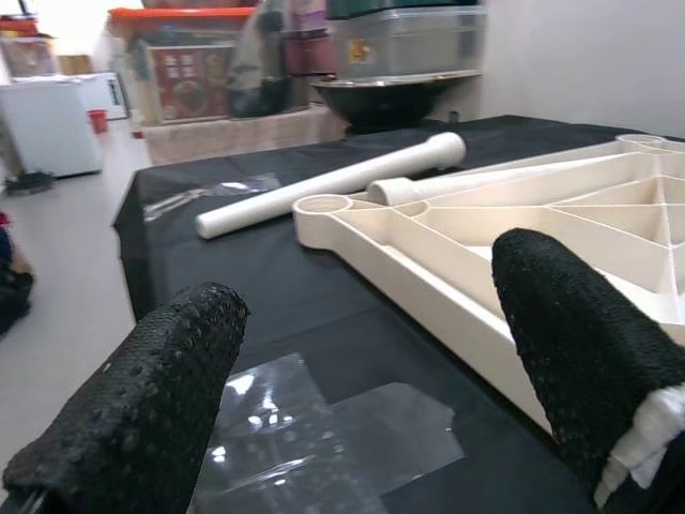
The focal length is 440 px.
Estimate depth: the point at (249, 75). roughly 124.5 cm
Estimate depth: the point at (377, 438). roughly 20.9 cm
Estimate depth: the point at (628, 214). roughly 35.0 cm
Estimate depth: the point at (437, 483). roughly 18.5 cm
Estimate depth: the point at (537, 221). roughly 35.7 cm
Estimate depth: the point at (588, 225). roughly 32.2 cm
